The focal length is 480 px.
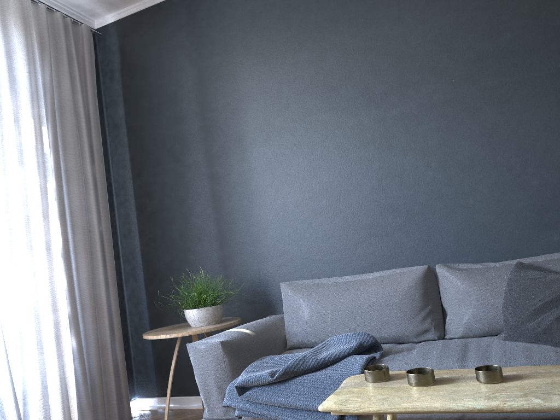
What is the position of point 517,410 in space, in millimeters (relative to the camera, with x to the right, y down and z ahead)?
(505, 411, 1034)

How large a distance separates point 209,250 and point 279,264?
54 centimetres

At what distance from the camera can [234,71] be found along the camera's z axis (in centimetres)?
333

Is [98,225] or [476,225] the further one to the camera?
[98,225]

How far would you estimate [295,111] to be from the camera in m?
3.15

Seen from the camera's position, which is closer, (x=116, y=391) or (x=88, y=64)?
(x=116, y=391)

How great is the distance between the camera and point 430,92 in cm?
282

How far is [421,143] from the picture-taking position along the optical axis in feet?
9.28

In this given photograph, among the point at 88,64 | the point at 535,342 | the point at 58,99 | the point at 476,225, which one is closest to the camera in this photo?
the point at 535,342

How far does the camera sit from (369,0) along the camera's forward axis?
2974 mm

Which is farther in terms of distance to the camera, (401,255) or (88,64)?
(88,64)

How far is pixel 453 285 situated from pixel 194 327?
1.47 m

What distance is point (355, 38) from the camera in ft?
9.84

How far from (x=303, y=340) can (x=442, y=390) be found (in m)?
1.52

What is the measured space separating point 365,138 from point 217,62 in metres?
1.21

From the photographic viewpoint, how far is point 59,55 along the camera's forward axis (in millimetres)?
3208

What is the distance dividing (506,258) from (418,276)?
54cm

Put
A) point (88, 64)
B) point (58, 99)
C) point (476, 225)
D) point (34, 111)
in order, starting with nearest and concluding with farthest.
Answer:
1. point (476, 225)
2. point (34, 111)
3. point (58, 99)
4. point (88, 64)

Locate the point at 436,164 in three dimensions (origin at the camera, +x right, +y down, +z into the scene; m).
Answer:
(0.90, -0.31, 2.79)

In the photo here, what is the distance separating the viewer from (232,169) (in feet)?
10.9

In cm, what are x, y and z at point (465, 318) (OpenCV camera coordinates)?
(90, 49, 235)

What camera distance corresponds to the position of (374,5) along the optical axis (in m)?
2.96

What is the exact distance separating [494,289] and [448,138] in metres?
0.93
